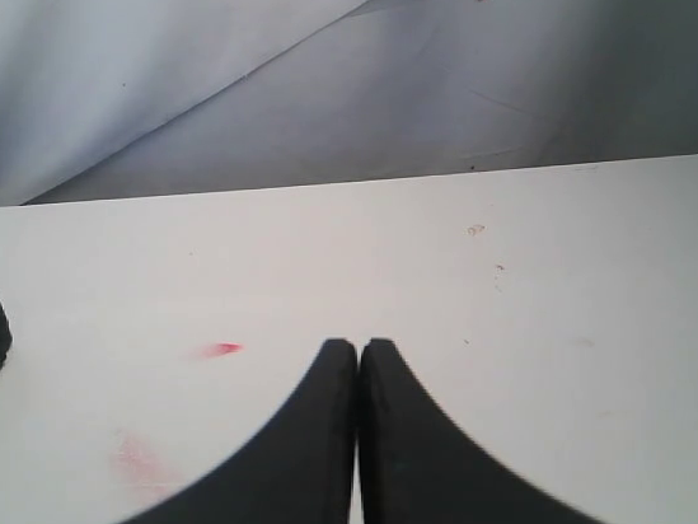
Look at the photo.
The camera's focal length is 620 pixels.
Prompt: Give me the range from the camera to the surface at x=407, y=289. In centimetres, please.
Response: about 50.6 cm

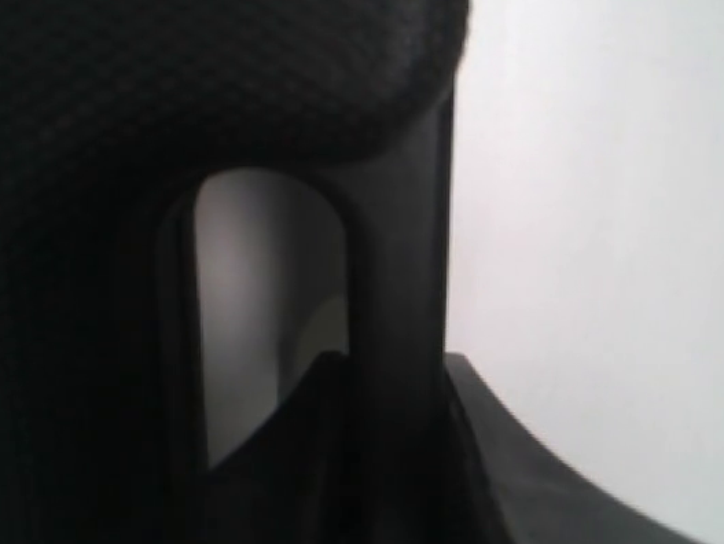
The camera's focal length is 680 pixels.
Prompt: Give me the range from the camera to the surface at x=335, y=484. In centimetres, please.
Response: about 7.4 cm

